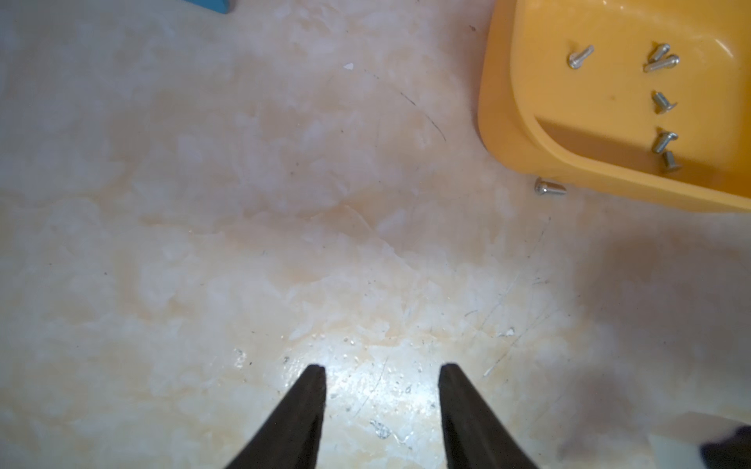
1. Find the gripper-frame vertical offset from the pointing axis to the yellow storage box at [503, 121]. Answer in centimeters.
up: 7.2
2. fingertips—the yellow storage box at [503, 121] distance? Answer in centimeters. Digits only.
14.8
